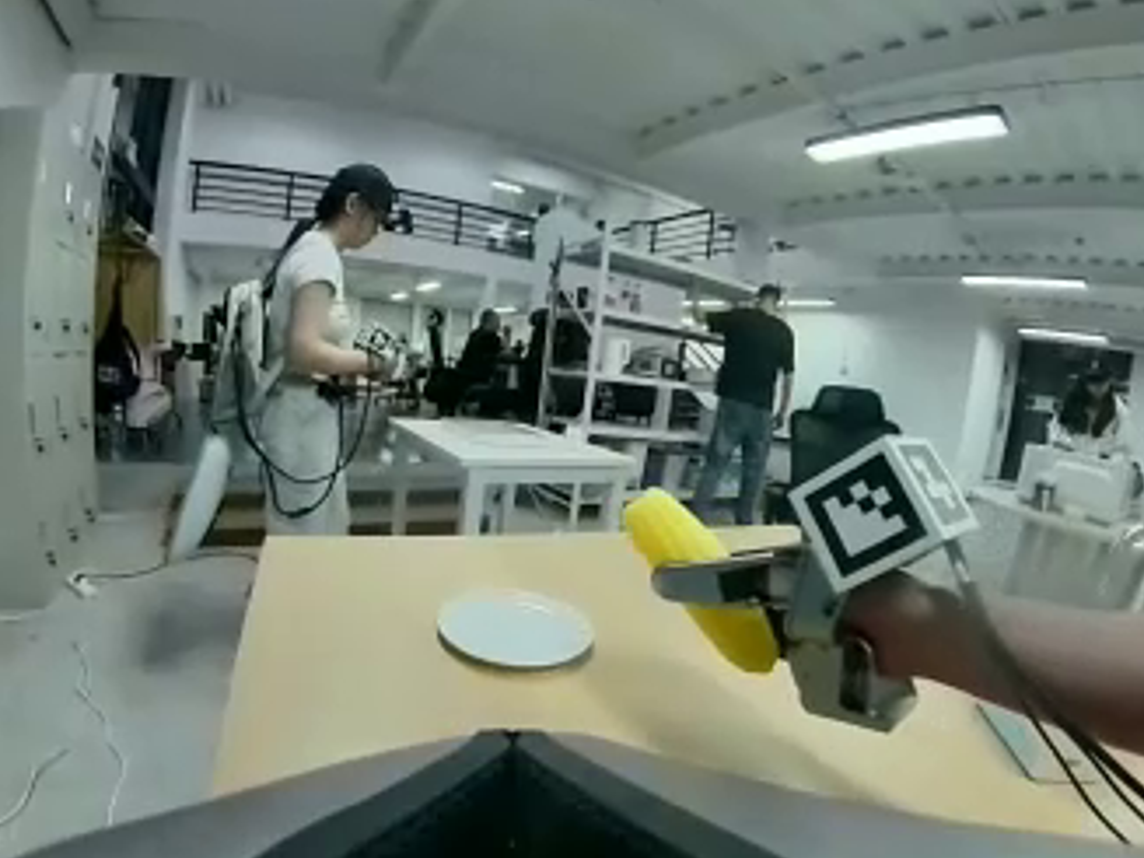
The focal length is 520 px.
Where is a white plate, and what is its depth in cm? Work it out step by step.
Position in the image: (519, 628)
Edge pixels: (439, 630), (592, 630)
Span in pixels = 592 - 439 = 153 px
True span ≈ 14.9 cm
Depth = focal length × true span / span in pixels = 520 × 14.9 / 153 = 50.6 cm
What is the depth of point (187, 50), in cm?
216.6
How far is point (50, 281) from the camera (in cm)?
154.4
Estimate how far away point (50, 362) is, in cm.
162.5
